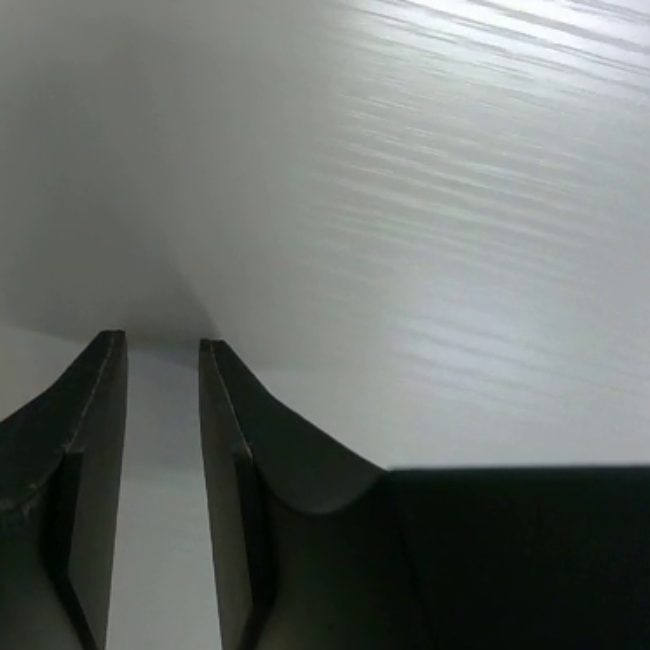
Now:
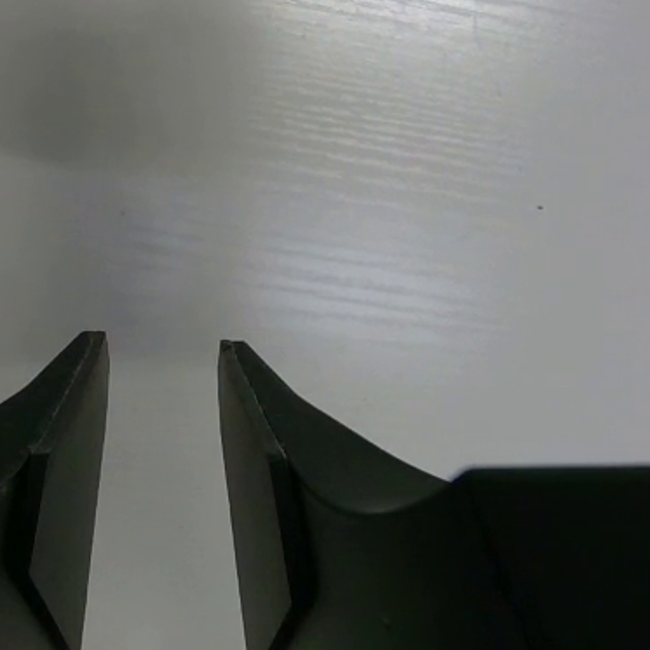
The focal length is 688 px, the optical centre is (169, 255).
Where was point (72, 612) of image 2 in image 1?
on the gripper
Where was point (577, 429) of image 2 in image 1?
out of view
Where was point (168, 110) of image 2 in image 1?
out of view
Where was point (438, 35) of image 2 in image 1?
out of view
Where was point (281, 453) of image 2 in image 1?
on the gripper
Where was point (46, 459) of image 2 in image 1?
on the gripper
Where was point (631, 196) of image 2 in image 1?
out of view
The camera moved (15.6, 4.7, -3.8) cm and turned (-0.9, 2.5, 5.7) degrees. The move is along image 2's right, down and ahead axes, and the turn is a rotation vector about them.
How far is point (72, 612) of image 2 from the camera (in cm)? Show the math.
Same point in image 1: it moves with the camera, so can't triangulate
Estimated depth ≈ 10.3 cm
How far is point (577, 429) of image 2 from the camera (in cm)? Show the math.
Same point in image 1: out of view, so can't triangulate
Estimated depth ≈ 21.7 cm
